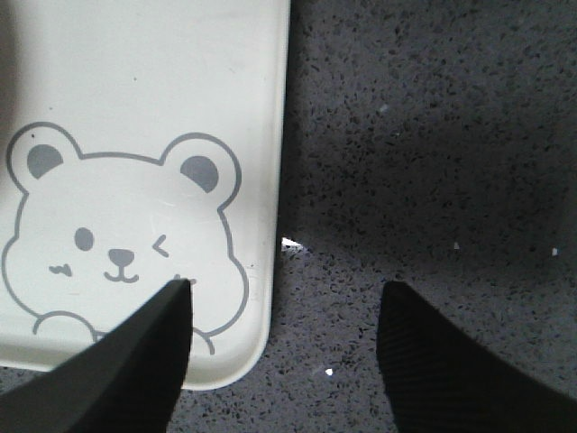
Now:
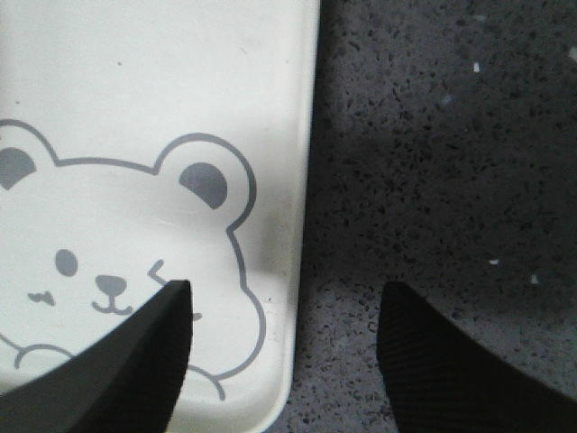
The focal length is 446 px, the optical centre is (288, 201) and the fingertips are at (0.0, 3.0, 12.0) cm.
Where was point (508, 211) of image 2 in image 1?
[433, 192]
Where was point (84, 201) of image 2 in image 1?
[102, 187]
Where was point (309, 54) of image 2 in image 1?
[281, 74]
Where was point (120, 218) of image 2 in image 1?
[131, 201]
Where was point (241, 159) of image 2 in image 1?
[229, 152]
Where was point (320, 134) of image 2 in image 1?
[290, 134]
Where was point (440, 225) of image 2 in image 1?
[383, 204]
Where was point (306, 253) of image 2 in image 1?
[281, 228]
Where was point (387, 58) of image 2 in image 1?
[339, 77]
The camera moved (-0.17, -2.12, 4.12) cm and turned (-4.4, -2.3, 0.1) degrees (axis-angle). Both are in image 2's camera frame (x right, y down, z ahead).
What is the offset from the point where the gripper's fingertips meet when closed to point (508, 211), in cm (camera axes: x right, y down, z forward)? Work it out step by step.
Match in image 1: (433, 192)
Lens distortion: small
With the camera's turn undone = (433, 192) rotated by (4.4, 2.3, -0.1) degrees = (454, 157)
Disparity in x = 454 - 508 = -54 px
Pixels from centre = 454 - 288 = 166 px
Depth = (focal length * move right - pixels from centre * move ahead) / disparity = (446 * (-0.17) - 166 * 4.12) / (-54) = (-75.82 - 683.92) / (-54) = -759.74 / (-54) = 14.1 cm
Right of the camera = (x - centre x) * depth / focal length = (508 - 288) * 14.1 / 446 = 7.0 cm
Down from the camera = (y - centre y) * depth / focal length = (211 - 201) * 14.1 / 446 = 0.3 cm
From the fingertips = (right, down, depth) - fingertips = (7.0, 0.3, 14.1) - (0.0, 3.0, 12.0) = (7.0, -2.7, 2.1) cm
Between the fingers? no
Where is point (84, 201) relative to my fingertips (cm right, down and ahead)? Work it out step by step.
Match in image 1: (102, 187)
Lens distortion: small
With the camera's turn undone = (102, 187) rotated by (4.4, 2.3, -0.1) degrees = (122, 153)
Disparity in y = 153 - 201 = -48 px
Pixels from centre = 153 - 201 = -48 px
Depth = (focal length * move down - pixels from centre * move ahead) / disparity = (446 * (-2.12) - (-48) * 4.12) / (-48) = (-945.52 - (-197.76)) / (-48) = -747.76 / (-48) = 15.6 cm
Right of the camera = (x - centre x) * depth / focal length = (84 - 288) * 15.6 / 446 = -7.1 cm
Down from the camera = (y - centre y) * depth / focal length = (201 - 201) * 15.6 / 446 = 0.0 cm
From the fingertips = (right, down, depth) - fingertips = (-7.1, 0.0, 15.6) - (0.0, 3.0, 12.0) = (-7.1, -3.0, 3.6) cm
Between the fingers? no
